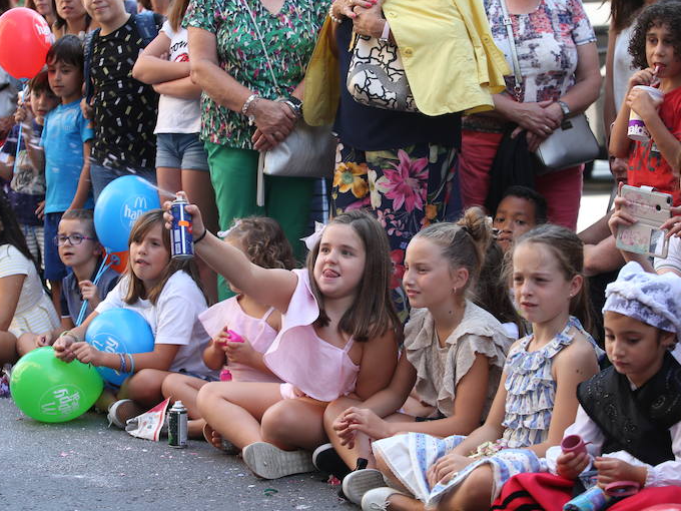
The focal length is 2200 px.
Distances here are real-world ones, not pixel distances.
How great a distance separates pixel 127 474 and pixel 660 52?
2715mm

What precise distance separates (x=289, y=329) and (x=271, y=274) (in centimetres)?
22

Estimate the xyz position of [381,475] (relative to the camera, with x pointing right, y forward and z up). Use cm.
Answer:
(14, 754, -75)

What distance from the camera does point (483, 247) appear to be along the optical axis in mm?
8264

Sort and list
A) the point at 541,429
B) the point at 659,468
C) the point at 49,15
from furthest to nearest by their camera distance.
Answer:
the point at 49,15 → the point at 541,429 → the point at 659,468

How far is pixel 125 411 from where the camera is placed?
9754 millimetres

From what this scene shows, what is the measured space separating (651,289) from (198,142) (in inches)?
204

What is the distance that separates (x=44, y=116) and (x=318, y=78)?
12.5ft

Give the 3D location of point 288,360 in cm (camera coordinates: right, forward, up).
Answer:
(-19, 823, -39)

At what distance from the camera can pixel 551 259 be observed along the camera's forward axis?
7234mm

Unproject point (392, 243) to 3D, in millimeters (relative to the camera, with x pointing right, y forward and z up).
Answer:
(212, 9037, 47)

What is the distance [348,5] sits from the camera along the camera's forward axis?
29.6 ft

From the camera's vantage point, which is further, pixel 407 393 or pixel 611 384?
pixel 407 393

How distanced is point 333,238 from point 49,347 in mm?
2219

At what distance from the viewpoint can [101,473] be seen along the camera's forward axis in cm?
831

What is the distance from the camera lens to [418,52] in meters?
8.74

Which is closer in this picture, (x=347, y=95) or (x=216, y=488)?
(x=216, y=488)

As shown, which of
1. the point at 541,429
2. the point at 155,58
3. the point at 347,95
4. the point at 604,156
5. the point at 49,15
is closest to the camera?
the point at 541,429

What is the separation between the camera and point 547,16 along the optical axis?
10.0 meters

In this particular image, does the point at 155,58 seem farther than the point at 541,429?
Yes

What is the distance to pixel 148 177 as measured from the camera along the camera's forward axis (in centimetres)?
1198

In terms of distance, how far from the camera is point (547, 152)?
9.71m

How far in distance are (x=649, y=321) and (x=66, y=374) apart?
4.04 m
